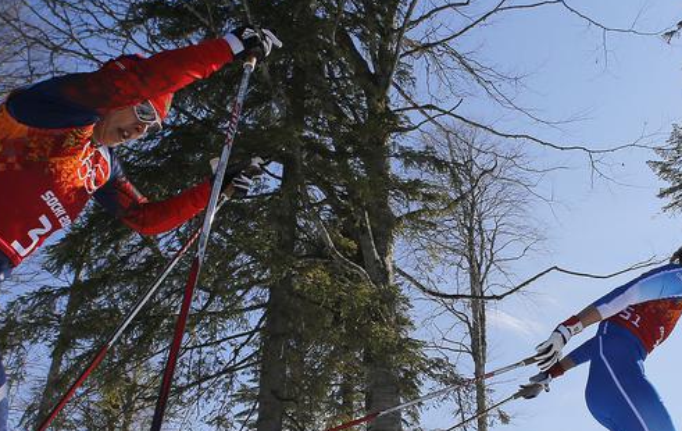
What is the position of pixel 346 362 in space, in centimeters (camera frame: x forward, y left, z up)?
(680, -10, -160)

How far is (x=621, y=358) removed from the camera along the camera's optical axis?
131 inches

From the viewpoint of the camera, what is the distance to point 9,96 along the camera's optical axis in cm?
244

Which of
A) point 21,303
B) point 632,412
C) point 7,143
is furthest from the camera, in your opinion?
point 21,303

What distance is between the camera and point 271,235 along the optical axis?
695cm

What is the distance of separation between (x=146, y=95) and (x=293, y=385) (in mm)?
4983

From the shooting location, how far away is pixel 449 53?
795 cm

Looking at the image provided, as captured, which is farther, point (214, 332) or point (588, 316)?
point (214, 332)

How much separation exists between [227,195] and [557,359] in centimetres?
213

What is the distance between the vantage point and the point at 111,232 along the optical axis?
25.6 ft

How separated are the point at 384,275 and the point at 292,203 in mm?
1307

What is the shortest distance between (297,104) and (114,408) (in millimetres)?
4086

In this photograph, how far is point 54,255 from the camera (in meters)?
7.96

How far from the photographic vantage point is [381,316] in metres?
6.83

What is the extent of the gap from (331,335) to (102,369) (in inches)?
96.8

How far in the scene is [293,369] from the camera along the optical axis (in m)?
7.05

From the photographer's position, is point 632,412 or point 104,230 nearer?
point 632,412

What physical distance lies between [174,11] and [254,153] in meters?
2.11

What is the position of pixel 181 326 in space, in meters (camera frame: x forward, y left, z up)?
(2.84, 0.66, -0.49)

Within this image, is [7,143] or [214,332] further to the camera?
[214,332]

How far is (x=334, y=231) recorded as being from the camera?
8.28m

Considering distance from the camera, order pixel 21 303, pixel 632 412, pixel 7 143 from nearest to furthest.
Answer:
pixel 7 143, pixel 632 412, pixel 21 303

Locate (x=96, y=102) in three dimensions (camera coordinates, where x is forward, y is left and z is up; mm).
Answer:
(2462, 812, 363)
